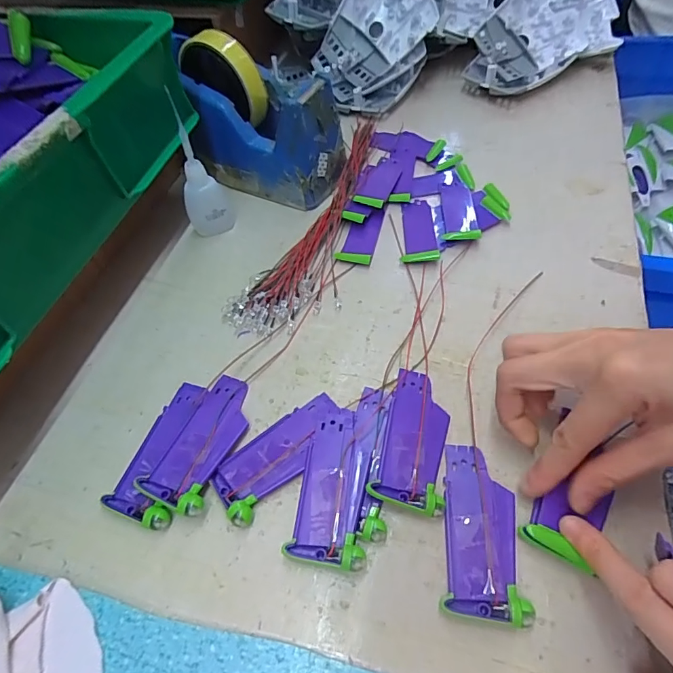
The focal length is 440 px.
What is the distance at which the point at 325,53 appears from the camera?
0.48 meters

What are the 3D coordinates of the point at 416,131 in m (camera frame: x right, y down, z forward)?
(0.084, -0.214, 0.459)

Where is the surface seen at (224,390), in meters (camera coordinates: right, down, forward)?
(-0.077, 0.037, 0.300)

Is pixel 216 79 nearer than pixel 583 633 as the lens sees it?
No

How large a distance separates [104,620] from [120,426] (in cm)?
11.2

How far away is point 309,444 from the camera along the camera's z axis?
27.3 centimetres

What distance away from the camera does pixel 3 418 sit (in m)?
0.30

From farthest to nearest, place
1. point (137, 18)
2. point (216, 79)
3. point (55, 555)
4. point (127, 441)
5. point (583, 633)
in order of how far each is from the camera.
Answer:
point (216, 79) → point (137, 18) → point (127, 441) → point (55, 555) → point (583, 633)

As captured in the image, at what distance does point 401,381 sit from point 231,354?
0.12 m

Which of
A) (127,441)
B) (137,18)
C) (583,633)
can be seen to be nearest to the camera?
(583,633)

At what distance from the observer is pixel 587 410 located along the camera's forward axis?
0.712ft

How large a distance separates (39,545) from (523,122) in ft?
1.79

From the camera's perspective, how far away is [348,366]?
311mm

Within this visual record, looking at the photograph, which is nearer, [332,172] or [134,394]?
[134,394]

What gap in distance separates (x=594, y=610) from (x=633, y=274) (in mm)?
241

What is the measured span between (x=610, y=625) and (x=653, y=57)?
0.76 metres

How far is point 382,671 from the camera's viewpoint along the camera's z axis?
0.696 ft

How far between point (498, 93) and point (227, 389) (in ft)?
1.39

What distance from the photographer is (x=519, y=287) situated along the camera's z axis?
0.34 meters

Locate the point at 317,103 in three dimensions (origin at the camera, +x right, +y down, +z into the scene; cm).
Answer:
(-1.6, -18.8, 35.4)

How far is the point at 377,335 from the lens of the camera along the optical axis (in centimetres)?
32.3

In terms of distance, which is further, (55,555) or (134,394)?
(134,394)

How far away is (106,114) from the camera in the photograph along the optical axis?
1.091ft
